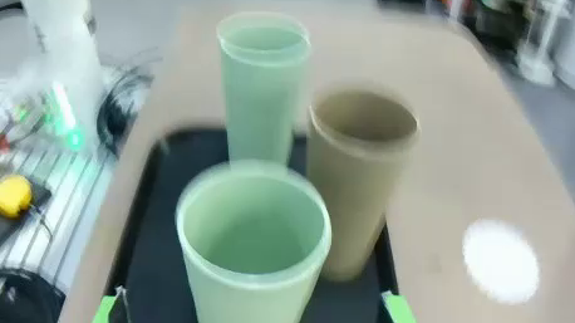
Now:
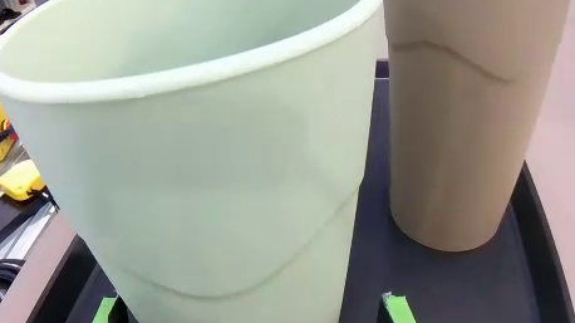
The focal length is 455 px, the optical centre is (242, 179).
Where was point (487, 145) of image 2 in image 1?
[358, 230]
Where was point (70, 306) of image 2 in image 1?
hidden
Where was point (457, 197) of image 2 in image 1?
[341, 251]
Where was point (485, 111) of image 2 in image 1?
[357, 217]
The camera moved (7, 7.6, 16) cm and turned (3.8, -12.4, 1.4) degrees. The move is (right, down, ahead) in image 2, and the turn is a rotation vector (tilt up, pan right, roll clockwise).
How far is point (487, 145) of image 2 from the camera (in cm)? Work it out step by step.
Same point in image 1: (358, 230)
Lens distortion: too large to triangulate
Depth: about 17.0 cm
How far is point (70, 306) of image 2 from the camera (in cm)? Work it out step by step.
Same point in image 1: hidden, so can't triangulate
Depth: about 22.7 cm
